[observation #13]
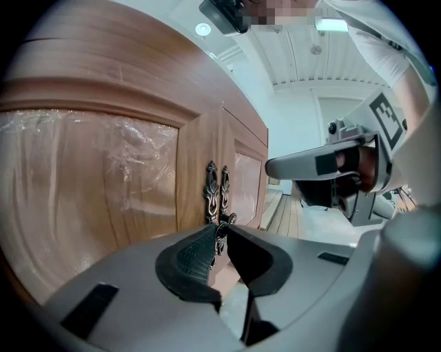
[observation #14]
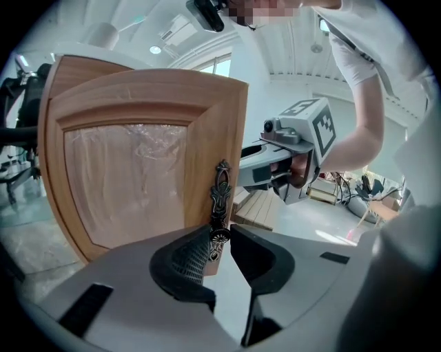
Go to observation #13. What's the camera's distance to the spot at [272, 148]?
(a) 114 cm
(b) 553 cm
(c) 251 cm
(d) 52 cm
(c)
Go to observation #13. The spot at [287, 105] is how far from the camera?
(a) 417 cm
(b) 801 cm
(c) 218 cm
(c)
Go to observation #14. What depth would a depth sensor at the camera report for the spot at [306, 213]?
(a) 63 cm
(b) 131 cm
(b)
